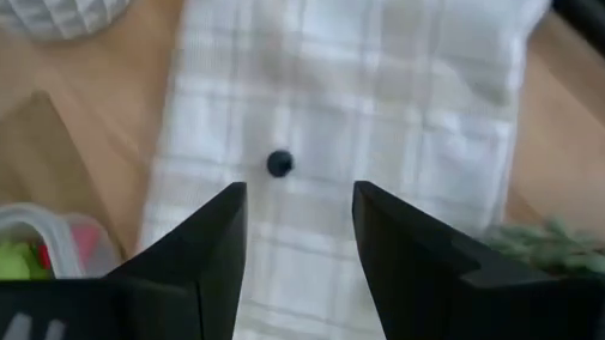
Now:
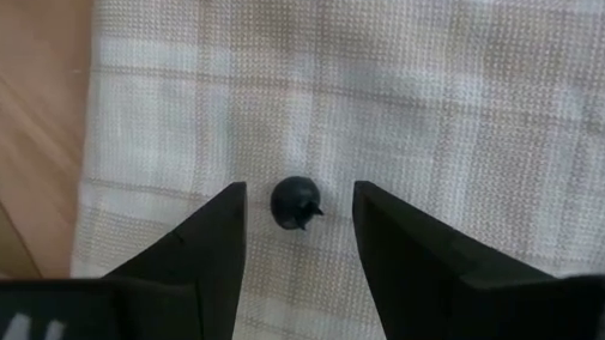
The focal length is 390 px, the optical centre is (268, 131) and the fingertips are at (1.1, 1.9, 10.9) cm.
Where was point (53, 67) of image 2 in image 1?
[136, 94]
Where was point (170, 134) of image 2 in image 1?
[212, 129]
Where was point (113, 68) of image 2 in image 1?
[183, 93]
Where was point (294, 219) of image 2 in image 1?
[279, 171]
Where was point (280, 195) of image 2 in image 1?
[272, 160]
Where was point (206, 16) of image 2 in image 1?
[235, 66]
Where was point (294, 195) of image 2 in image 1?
[279, 159]
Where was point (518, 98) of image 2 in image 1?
[390, 111]
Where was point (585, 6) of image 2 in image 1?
[419, 68]
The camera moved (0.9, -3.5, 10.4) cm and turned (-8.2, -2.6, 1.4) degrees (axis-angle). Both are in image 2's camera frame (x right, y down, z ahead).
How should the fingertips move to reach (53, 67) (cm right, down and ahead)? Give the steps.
Same point in image 1: (136, 94)
Lens distortion: small
With the camera's turn undone = (136, 94) rotated by (8.2, 2.6, -1.4) degrees = (151, 41)
Disparity in x = 151 - 53 = 98 px
Pixels from centre = 151 - 268 = -117 px
Depth = (focal length * move right - pixels from centre * move ahead) / disparity = (390 * 0.9 - (-117) * 10.4) / 98 = (351 - (-1216.8)) / 98 = 1567.8 / 98 = 16.0 cm
Right of the camera = (x - centre x) * depth / focal length = (53 - 268) * 16.0 / 390 = -8.8 cm
Down from the camera = (y - centre y) * depth / focal length = (67 - 131) * 16.0 / 390 = -2.6 cm
Offset = (right, down, depth) - fingertips = (-8.8, -2.6, 16.0) - (1.1, 1.9, 10.9) = (-9.9, -4.5, 5.1) cm
Is that point where the fingertips would close? no
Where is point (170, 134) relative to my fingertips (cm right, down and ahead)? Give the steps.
Same point in image 1: (212, 129)
Lens distortion: small
With the camera's turn undone = (212, 129) rotated by (8.2, 2.6, -1.4) degrees = (229, 74)
Disparity in y = 74 - 134 = -60 px
Pixels from centre = 74 - 131 = -57 px
Depth = (focal length * move down - pixels from centre * move ahead) / disparity = (390 * (-3.5) - (-57) * 10.4) / (-60) = (-1365 - (-592.8)) / (-60) = -772.2 / (-60) = 12.9 cm
Right of the camera = (x - centre x) * depth / focal length = (170 - 268) * 12.9 / 390 = -3.2 cm
Down from the camera = (y - centre y) * depth / focal length = (134 - 131) * 12.9 / 390 = 0.1 cm
Offset = (right, down, depth) - fingertips = (-3.2, 0.1, 12.9) - (1.1, 1.9, 10.9) = (-4.3, -1.8, 2.0) cm
Is that point where the fingertips would close? no
